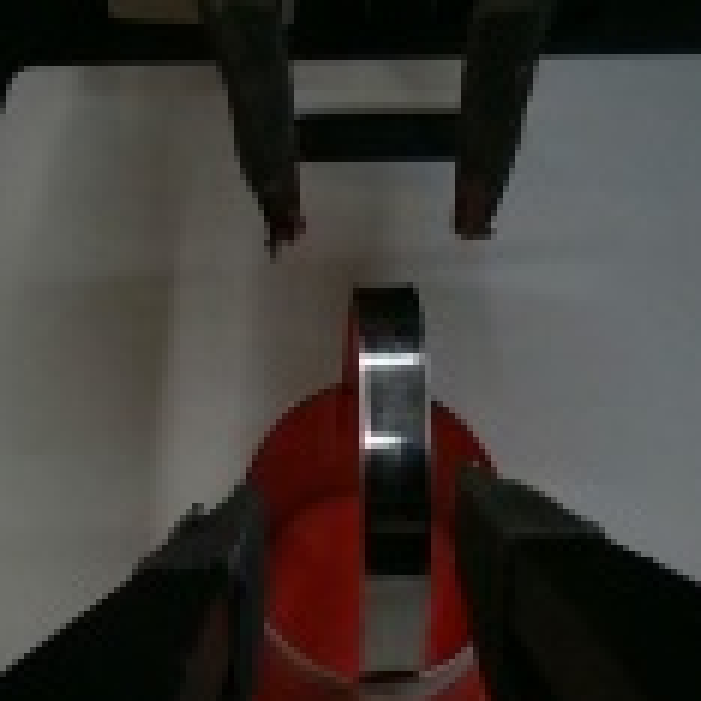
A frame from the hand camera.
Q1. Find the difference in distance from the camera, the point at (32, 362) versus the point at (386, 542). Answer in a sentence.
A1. I'd say 126 millimetres.

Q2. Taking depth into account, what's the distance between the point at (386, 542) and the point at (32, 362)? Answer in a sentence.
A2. It comes to 164 millimetres.

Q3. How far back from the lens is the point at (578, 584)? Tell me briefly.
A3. Estimated at 102 millimetres.

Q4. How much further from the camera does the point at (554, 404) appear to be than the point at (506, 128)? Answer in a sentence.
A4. The point at (554, 404) is 69 millimetres farther back.

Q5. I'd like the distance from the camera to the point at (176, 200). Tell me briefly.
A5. 320 millimetres or so.

